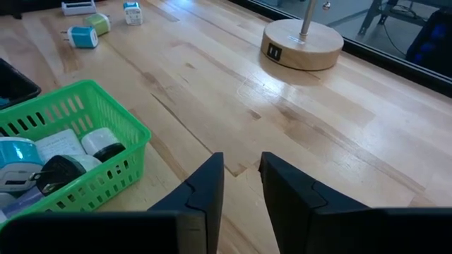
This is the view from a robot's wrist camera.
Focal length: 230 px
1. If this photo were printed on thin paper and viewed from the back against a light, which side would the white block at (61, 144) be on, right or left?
Right.
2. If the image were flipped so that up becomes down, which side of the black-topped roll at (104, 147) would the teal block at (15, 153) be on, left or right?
Left.
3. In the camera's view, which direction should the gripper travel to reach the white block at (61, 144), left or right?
Left.
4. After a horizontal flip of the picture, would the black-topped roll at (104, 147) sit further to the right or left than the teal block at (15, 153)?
Left.
